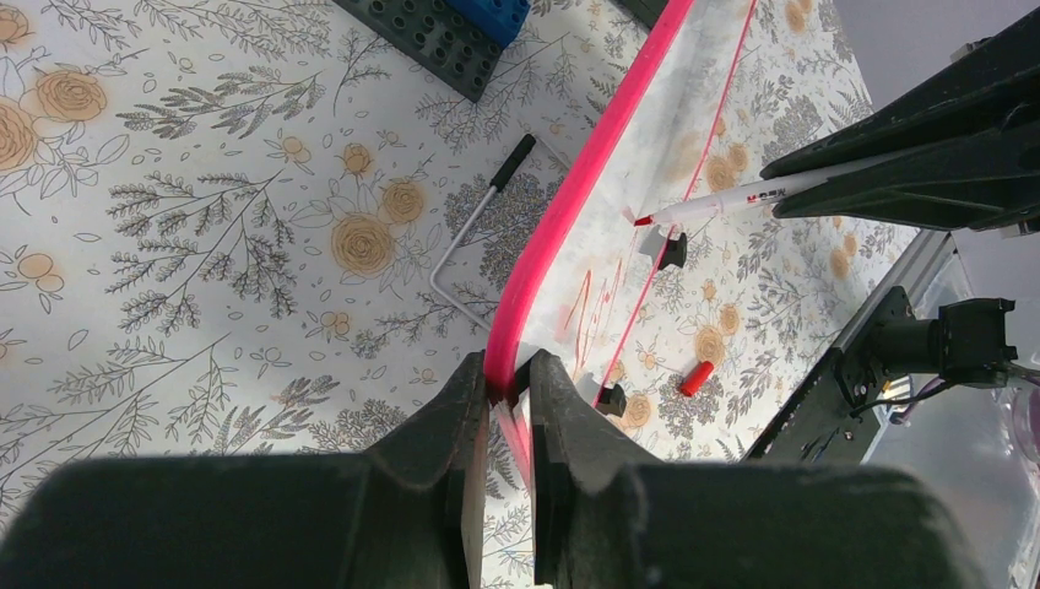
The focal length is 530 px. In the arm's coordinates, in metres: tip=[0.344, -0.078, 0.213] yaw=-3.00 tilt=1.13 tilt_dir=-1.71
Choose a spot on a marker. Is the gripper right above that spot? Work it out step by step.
Marker: pixel (763, 193)
Where the gripper would land: (353, 381)
Gap right in the image ≈ 0.109 m
Gap up in the image ≈ 0.071 m
Image right, in the arm's axes = (cos(yaw), sin(yaw)) = (cos(-3.00), sin(-3.00)) = (-0.990, -0.141)
Image up, in the arm's axes = (-sin(yaw), cos(yaw)) = (0.141, -0.990)
Move = gap right × image right + gap up × image up = 0.109 × (-0.990, -0.141) + 0.071 × (0.141, -0.990) = (-0.098, -0.086) m
Goal = tip + move = (0.344, -0.078) + (-0.098, -0.086) = (0.246, -0.164) m
Distance to move = √((-0.098)² + (-0.086)²) = 0.130 m
Lined up (within 0.02 m)? 0.130 ≥ 0.02, so no
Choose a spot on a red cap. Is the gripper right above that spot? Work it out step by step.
Red cap: pixel (705, 367)
Where the gripper would land: (353, 381)
Gap right in the image ≈ 0.308 m
Gap up in the image ≈ 0.018 m
Image right, in the arm's axes = (cos(yaw), sin(yaw)) = (cos(-3.00), sin(-3.00)) = (-0.990, -0.141)
Image up, in the arm's axes = (-sin(yaw), cos(yaw)) = (0.141, -0.990)
Move = gap right × image right + gap up × image up = 0.308 × (-0.990, -0.141) + 0.018 × (0.141, -0.990) = (-0.302, -0.061) m
Goal = tip + move = (0.344, -0.078) + (-0.302, -0.061) = (0.042, -0.139) m
Distance to move = √((-0.302)² + (-0.061)²) = 0.308 m
Lined up (within 0.02 m)? 0.308 ≥ 0.02, so no
